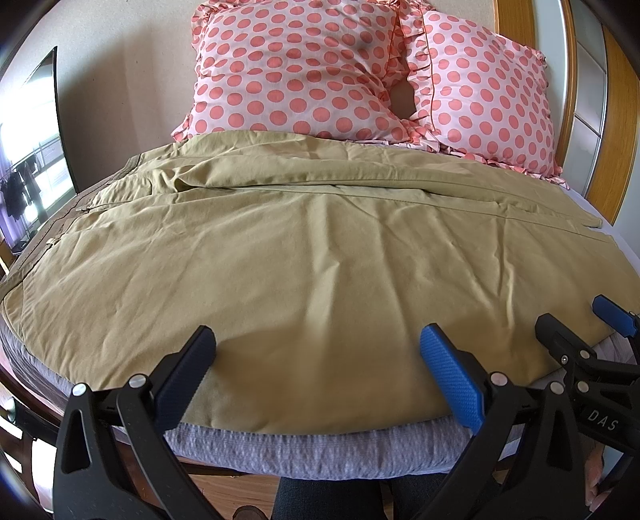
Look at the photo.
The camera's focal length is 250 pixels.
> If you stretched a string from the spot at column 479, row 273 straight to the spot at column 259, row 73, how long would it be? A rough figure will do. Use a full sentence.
A string stretched from the spot at column 479, row 273 to the spot at column 259, row 73 would measure 45 cm.
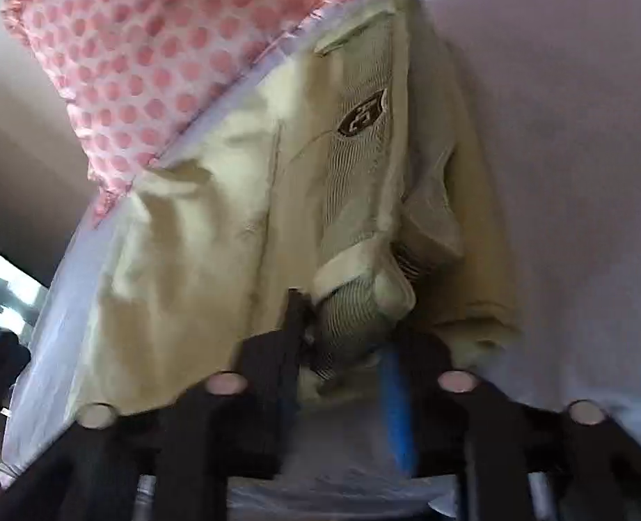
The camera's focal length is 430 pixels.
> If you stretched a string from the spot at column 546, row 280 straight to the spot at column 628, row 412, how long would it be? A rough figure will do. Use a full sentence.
A string stretched from the spot at column 546, row 280 to the spot at column 628, row 412 would measure 5 cm.
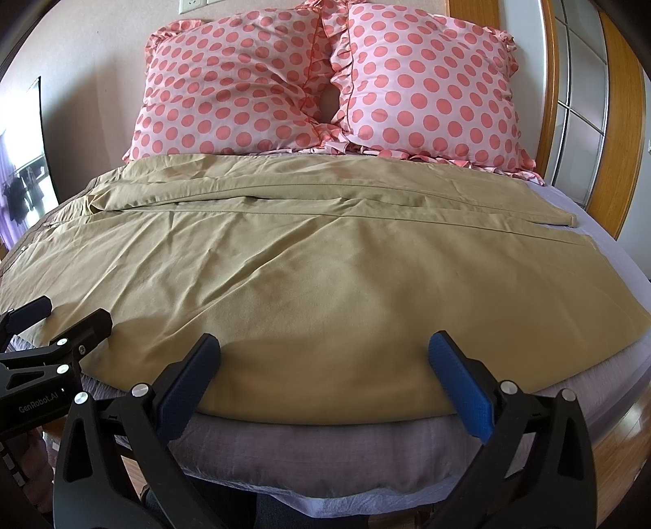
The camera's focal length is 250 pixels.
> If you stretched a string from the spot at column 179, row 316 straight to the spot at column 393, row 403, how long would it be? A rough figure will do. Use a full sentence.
A string stretched from the spot at column 179, row 316 to the spot at column 393, row 403 would measure 12 cm.
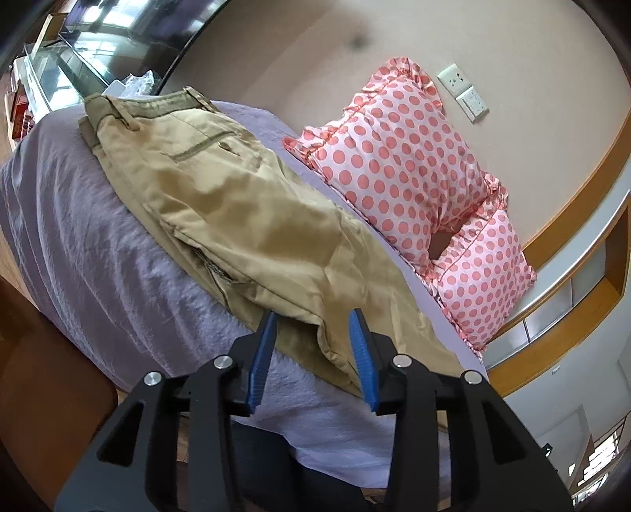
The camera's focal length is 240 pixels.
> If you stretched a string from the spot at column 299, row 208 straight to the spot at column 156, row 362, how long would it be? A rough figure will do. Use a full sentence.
A string stretched from the spot at column 299, row 208 to the spot at column 156, row 362 would measure 18 cm.
